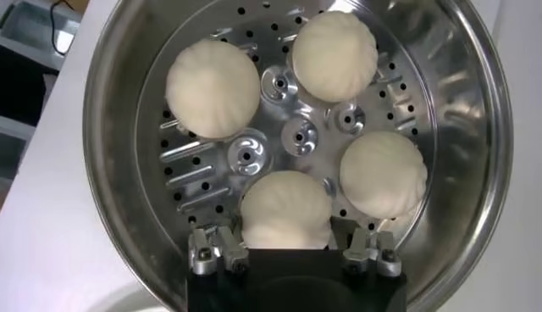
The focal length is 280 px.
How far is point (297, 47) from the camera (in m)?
0.23
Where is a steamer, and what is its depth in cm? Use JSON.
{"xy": [110, 102], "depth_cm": 17.5}
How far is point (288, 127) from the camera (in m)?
0.25
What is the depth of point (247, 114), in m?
0.22
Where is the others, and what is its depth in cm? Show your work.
Pixel: (212, 88)
Edge pixels: (212, 40), (212, 138)
Size in pixels = 138 − 40 = 98 px
True size ≈ 7.5 cm
Depth = focal length × true size ÷ size in pixels = 280 × 7.5 ÷ 98 = 21.4 cm
